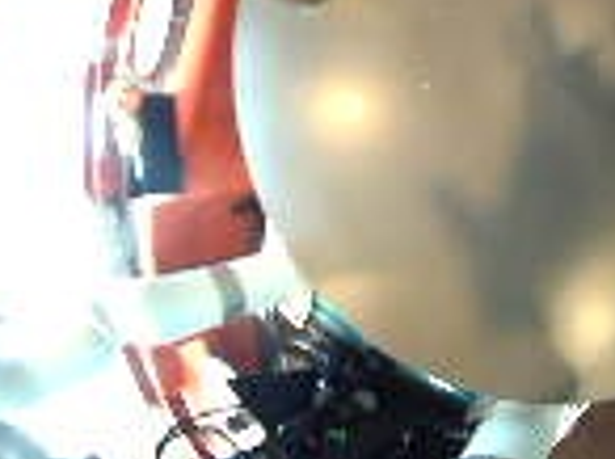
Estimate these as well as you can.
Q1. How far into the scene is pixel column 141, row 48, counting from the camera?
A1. I'd say 1966 mm.

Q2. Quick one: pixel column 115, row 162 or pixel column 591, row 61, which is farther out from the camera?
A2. Pixel column 115, row 162 is further away.

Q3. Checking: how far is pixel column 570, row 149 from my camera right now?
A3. 197 mm from the camera.

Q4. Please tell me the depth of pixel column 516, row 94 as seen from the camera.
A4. Approximately 212 mm.

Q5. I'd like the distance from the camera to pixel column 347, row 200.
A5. The depth is 391 mm.

